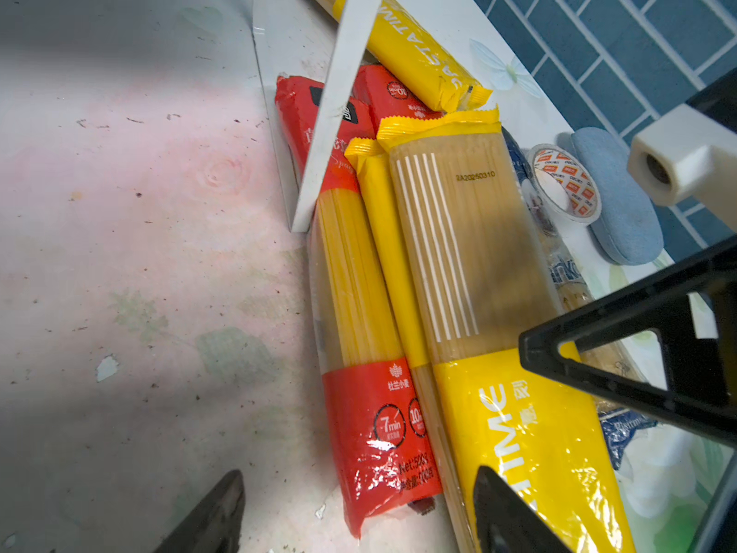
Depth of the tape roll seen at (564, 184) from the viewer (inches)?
14.0in.
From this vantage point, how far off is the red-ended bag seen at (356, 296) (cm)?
18.6cm.
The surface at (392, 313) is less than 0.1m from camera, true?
No.
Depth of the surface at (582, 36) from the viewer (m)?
0.437m.
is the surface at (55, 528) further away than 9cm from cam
Yes.
